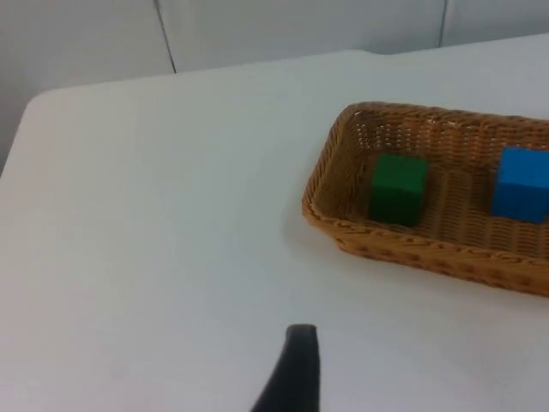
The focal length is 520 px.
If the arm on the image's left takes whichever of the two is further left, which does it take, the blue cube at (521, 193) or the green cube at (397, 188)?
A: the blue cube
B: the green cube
B
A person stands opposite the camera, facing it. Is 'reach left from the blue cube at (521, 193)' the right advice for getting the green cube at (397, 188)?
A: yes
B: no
B
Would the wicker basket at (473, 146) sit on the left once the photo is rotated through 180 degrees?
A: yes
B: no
A
